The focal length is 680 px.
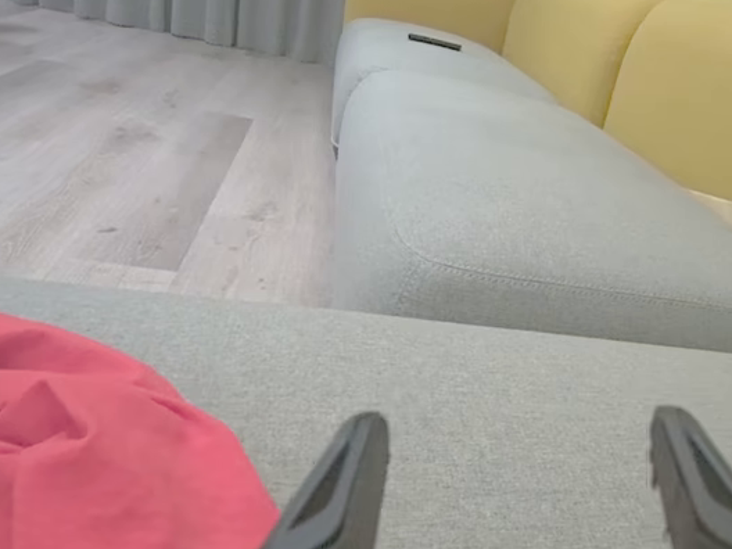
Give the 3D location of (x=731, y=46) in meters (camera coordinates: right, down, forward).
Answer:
(0.636, -0.409, 1.146)

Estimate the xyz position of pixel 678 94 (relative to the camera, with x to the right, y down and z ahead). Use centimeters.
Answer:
(61.4, -36.3, 130.5)

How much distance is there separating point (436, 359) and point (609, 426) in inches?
4.26

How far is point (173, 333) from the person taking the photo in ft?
1.287

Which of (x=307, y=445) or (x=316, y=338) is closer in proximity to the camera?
(x=307, y=445)

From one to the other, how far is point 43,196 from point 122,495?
4.816 feet

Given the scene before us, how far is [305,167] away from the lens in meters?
2.016

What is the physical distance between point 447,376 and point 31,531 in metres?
0.234

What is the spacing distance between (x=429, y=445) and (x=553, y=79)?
1.918 m

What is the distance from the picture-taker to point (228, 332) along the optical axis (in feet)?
1.326

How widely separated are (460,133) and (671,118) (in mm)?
547

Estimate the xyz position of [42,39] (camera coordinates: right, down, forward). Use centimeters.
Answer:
(-116.8, -85.3, 291.6)

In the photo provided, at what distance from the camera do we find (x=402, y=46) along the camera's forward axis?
1.911 m

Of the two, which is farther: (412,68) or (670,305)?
(412,68)

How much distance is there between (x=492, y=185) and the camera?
32.36 inches

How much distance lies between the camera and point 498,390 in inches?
14.36

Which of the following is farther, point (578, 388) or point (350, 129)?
point (350, 129)

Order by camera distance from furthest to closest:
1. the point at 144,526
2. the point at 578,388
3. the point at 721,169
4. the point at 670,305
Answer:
1. the point at 721,169
2. the point at 670,305
3. the point at 578,388
4. the point at 144,526

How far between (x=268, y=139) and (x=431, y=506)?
203.3cm

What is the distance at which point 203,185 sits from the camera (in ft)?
5.716

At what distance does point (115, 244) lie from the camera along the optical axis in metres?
1.365

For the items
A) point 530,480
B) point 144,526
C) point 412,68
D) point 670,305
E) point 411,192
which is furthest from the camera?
point 412,68

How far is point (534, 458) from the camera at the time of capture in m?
0.307
